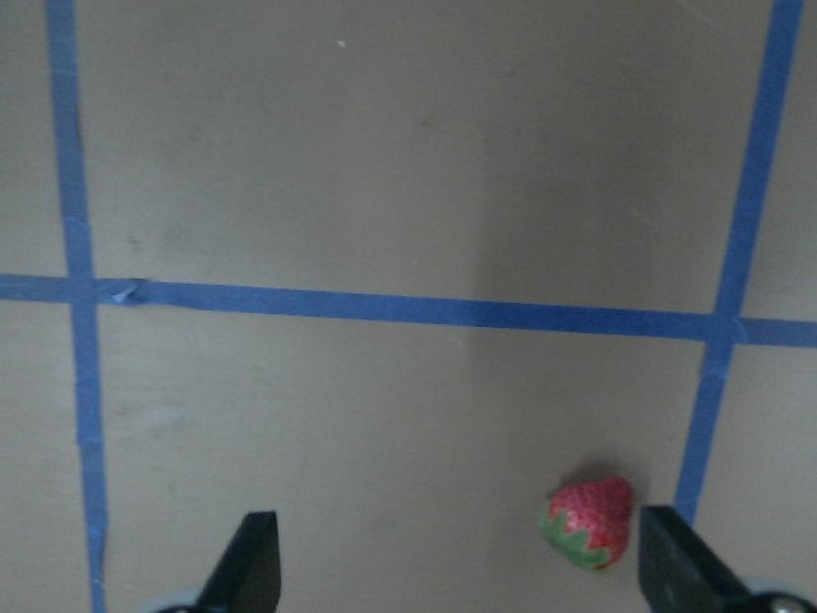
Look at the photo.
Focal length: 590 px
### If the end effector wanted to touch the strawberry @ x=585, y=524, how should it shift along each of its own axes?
1.9 in to the right / 0.9 in down / 1.8 in forward

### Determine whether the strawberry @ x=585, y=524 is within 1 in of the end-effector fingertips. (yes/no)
no

